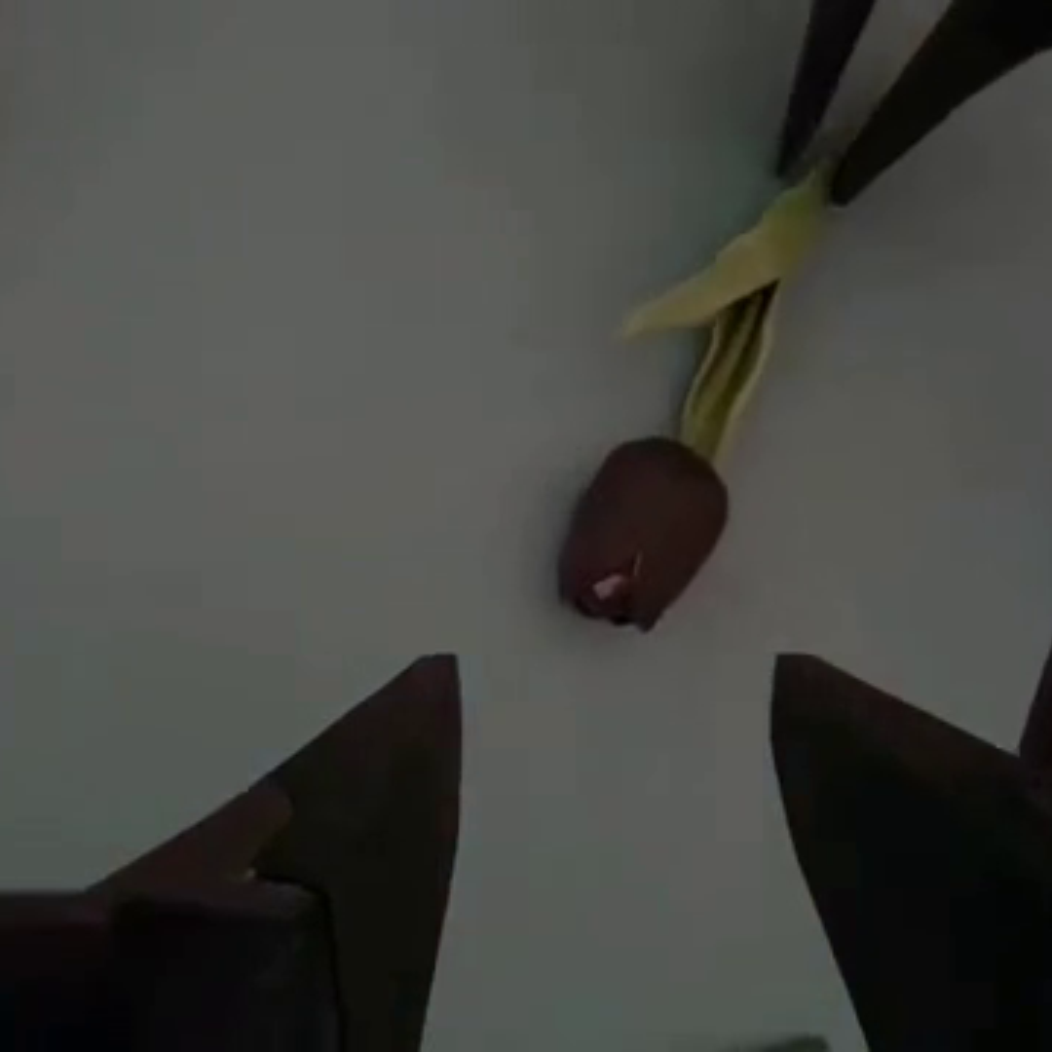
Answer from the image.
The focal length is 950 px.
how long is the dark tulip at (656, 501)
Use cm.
Estimated 4.9 cm.
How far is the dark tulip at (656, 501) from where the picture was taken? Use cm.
22.8 cm from the camera.
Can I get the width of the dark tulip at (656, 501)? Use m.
It's about 0.034 m across.
